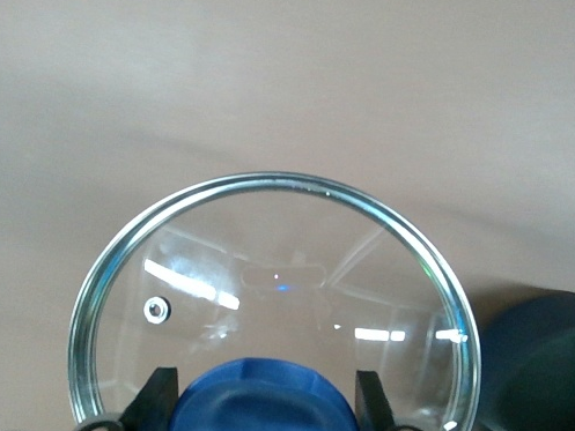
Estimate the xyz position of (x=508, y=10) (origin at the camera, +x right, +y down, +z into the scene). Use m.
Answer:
(0.171, -0.158, 0.349)

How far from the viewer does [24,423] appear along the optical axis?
47.6 cm

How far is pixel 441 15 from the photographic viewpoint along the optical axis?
1.166ft

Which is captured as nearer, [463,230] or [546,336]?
[546,336]

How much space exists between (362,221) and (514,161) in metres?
0.132

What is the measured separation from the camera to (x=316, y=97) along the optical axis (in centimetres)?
37.9

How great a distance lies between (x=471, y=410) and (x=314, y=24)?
0.306 m

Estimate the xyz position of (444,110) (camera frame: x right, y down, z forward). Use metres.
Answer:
(0.128, -0.085, 0.366)

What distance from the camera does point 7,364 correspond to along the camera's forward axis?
18.34 inches

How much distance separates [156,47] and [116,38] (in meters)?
0.037

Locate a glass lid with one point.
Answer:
(279, 301)

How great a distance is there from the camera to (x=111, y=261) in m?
0.186

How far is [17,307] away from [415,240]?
1.414 feet

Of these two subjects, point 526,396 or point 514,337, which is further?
point 526,396

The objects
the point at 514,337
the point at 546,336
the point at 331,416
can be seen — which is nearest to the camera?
the point at 331,416

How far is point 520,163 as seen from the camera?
36.5 centimetres

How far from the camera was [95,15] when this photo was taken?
0.392 metres

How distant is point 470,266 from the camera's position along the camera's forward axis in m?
0.383
